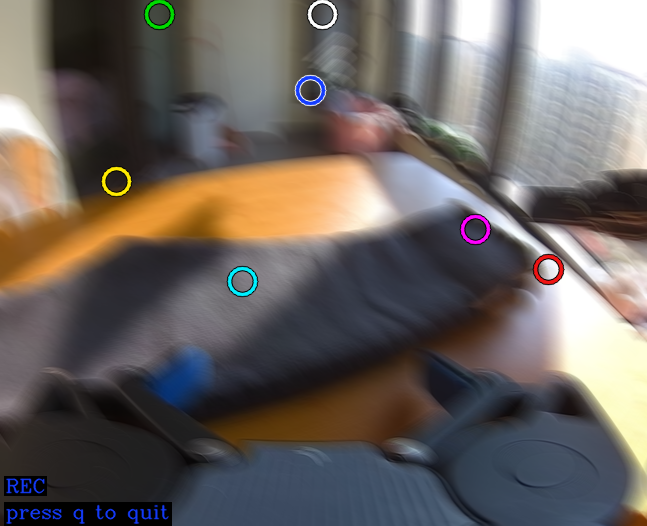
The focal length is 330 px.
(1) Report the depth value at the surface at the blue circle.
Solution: About 224.2cm.
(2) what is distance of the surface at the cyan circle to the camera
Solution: About 19.2cm.
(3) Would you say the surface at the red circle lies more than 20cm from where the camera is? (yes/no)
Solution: Yes.
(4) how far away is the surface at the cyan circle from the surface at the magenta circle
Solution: About 16.6cm.
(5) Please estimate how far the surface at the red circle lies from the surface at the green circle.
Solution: About 244.2cm.
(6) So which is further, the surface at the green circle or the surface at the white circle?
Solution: The surface at the white circle.
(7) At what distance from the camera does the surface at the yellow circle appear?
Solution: About 152.6cm.
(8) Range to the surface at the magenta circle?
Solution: About 22.7cm.
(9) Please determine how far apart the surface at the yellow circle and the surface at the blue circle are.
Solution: About 149.6cm.
